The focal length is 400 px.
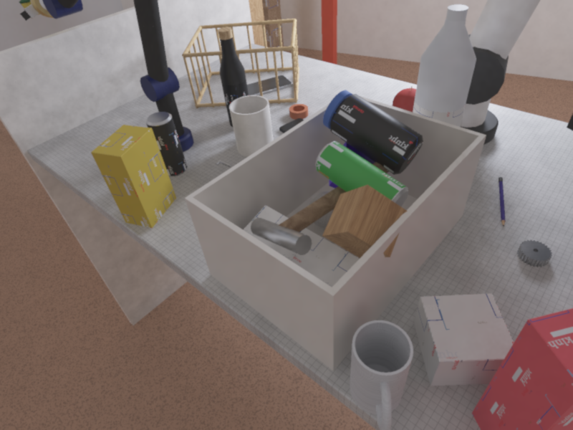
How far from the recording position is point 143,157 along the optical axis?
27.84 inches

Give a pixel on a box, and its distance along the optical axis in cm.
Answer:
[461,338], 48.2 cm

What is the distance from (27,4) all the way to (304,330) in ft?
3.691

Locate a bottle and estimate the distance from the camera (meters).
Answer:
[230,70], 0.916 meters

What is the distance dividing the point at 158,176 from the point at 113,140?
0.104 meters

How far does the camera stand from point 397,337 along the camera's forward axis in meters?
0.464

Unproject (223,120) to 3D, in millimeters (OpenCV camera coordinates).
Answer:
(-167, -248, 1050)

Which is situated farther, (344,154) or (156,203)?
(156,203)

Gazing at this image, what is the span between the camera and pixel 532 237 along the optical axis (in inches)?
26.47

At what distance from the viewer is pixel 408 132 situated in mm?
598

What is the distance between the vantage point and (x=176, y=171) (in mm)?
874

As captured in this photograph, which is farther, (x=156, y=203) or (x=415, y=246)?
(x=156, y=203)

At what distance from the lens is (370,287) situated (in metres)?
0.498

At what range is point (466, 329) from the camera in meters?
0.490

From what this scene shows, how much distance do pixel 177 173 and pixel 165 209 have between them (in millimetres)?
114

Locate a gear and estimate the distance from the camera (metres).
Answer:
[534, 253], 0.630 metres

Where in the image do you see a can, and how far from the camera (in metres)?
[357,173], 0.554 metres

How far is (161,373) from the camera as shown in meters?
1.416

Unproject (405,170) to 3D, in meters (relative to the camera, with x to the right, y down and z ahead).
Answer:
(0.222, -0.082, 0.745)

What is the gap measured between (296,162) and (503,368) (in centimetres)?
44.3
